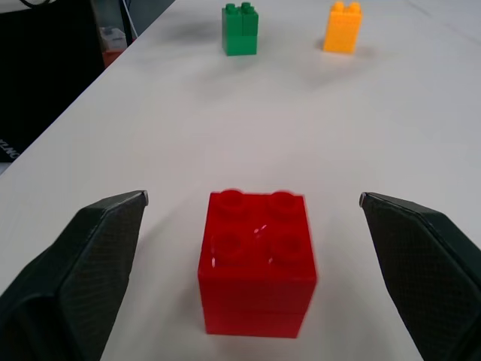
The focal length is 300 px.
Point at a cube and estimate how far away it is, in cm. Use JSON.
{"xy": [257, 260], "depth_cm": 8.1}
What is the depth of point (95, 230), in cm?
6.6
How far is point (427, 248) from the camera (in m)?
0.066
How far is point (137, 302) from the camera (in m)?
0.105
